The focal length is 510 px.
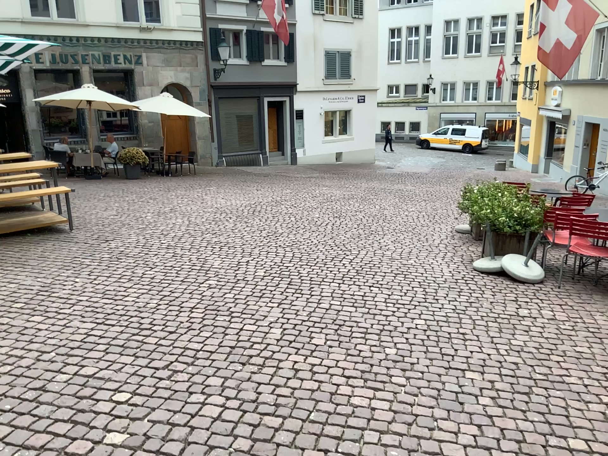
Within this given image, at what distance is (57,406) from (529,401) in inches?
106

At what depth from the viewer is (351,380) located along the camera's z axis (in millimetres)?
3191

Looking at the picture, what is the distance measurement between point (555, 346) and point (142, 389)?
301 centimetres

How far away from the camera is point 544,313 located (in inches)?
181

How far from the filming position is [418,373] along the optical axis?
332 centimetres

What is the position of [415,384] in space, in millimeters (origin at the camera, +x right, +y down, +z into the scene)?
(727, 974, 3145)

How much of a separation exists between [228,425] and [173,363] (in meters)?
0.85

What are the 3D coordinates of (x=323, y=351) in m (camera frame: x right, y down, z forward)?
(0.17, 0.88, 3.63)

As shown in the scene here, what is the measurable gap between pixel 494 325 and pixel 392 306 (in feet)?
2.94

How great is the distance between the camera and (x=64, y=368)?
10.5 feet

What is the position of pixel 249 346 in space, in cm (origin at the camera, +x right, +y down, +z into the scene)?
(-36, 86, 366)

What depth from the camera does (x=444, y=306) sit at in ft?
15.5

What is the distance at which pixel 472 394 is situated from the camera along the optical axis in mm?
3047

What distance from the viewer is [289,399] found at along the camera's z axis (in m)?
2.92

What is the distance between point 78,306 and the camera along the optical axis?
4.40m

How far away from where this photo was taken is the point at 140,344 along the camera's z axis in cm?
361
